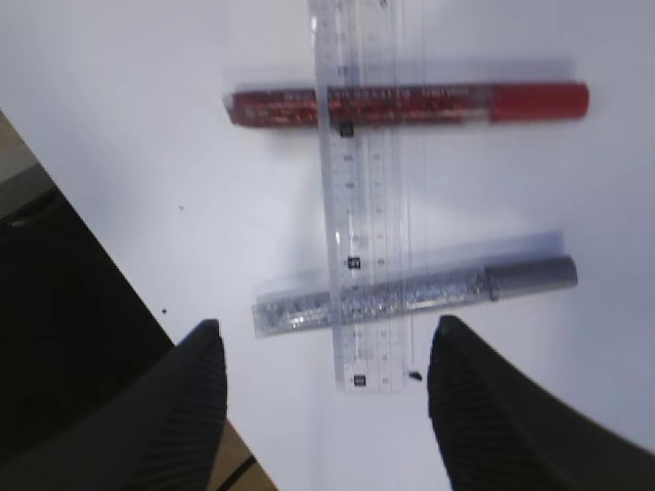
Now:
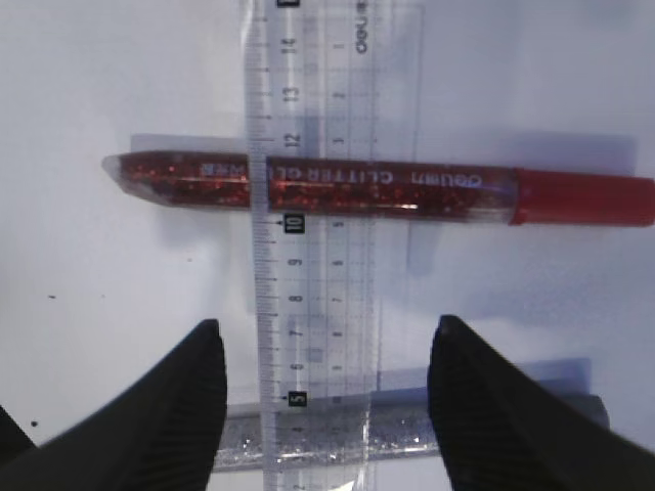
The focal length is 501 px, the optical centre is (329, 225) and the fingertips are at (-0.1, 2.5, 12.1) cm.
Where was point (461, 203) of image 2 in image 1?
[455, 106]
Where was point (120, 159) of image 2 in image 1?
[233, 97]
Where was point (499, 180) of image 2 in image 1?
[480, 90]
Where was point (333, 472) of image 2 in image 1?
[381, 324]
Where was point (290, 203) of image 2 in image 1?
[343, 116]
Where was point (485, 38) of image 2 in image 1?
out of view
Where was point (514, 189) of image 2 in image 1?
[490, 96]
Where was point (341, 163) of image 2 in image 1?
[375, 87]
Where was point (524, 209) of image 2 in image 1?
[498, 111]
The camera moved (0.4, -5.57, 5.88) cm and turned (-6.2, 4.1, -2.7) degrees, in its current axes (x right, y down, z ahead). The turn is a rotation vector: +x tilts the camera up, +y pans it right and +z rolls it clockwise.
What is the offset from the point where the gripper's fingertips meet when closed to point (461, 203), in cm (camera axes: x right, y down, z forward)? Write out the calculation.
Same point in image 1: (455, 106)
Lens distortion: small
Without the rotation = (455, 106) rotated by (6.2, -4.1, 2.7) degrees = (428, 55)
Parallax in y = 55 − 203 = -148 px
Pixels from centre = 55 − 225 = -170 px
Depth = (focal length × move down − pixels from centre × move ahead) ÷ parallax = (501 × (-5.57) − (-170) × 5.88) ÷ (-148) = (-2790.57 − (-999.6)) ÷ (-148) = -1790.97 ÷ (-148) = 12.1 cm
Right of the camera = (x − centre x) × depth ÷ focal length = (461 − 329) × 12.1 ÷ 501 = 3.2 cm
Down from the camera = (y − centre y) × depth ÷ focal length = (203 − 225) × 12.1 ÷ 501 = -0.5 cm
Offset = (right, down, depth) − fingertips = (3.2, -0.5, 12.1) − (-0.1, 2.5, 12.1) = (3.3, -3.0, 0.0) cm
Between the fingers? no
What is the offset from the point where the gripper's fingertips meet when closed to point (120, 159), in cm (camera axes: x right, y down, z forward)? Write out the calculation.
Same point in image 1: (233, 97)
Lens distortion: small
Without the rotation = (233, 97) rotated by (6.2, -4.1, 2.7) degrees = (199, 29)
Parallax in y = 29 − 159 = -130 px
Pixels from centre = 29 − 225 = -196 px
Depth = (focal length × move down − pixels from centre × move ahead) ÷ parallax = (501 × (-5.57) − (-196) × 5.88) ÷ (-130) = (-2790.57 − (-1152.48)) ÷ (-130) = -1638.09 ÷ (-130) = 12.6 cm
Right of the camera = (x − centre x) × depth ÷ focal length = (120 − 329) × 12.6 ÷ 501 = -5.3 cm
Down from the camera = (y − centre y) × depth ÷ focal length = (159 − 225) × 12.6 ÷ 501 = -1.7 cm
Offset = (right, down, depth) − fingertips = (-5.3, -1.7, 12.6) − (-0.1, 2.5, 12.1) = (-5.2, -4.2, 0.5) cm
Between the fingers? no
